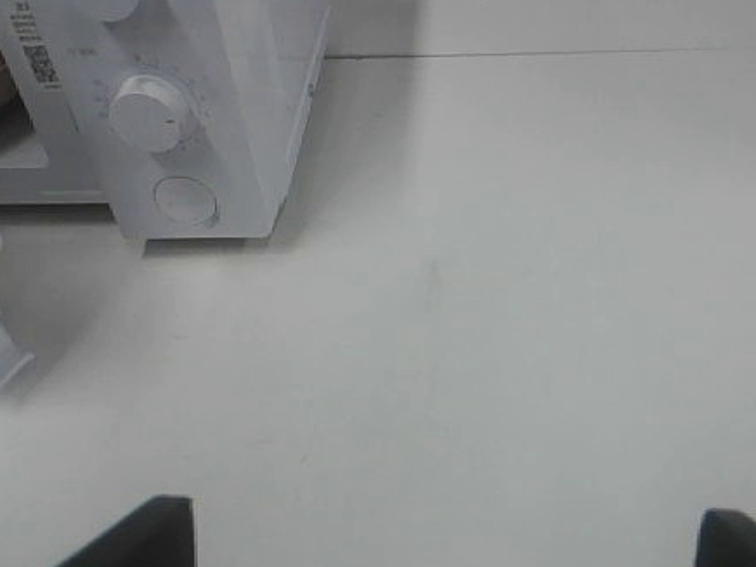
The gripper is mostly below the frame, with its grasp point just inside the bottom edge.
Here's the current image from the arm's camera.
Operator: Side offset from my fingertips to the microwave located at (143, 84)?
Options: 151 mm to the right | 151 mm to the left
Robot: 151 mm to the left
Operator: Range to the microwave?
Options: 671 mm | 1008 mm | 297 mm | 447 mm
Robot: 447 mm
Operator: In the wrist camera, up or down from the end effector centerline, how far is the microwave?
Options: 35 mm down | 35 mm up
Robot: 35 mm up
